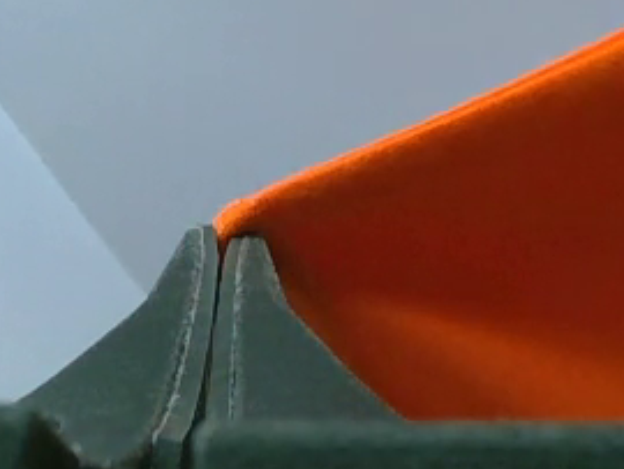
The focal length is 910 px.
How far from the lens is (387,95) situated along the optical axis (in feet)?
3.197

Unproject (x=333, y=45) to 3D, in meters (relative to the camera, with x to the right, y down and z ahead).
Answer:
(0.023, -0.202, 0.953)

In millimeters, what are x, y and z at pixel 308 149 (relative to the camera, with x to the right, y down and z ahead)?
(-5, -95, 995)

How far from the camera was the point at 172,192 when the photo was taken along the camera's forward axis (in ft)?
3.330

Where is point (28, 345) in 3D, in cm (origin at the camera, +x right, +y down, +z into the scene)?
(-26.1, 10.1, 83.4)

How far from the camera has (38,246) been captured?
3.033 ft

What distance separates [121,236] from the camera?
1035 mm

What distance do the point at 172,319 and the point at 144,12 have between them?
888mm

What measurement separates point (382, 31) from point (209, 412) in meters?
0.901

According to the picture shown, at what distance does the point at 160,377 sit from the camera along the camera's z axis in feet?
0.287

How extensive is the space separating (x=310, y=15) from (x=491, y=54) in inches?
7.73

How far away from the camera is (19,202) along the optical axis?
935 mm

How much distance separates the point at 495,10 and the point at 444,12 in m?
0.053

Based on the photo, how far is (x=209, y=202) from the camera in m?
1.018

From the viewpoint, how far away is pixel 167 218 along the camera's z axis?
102.6 centimetres

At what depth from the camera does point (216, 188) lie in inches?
39.86
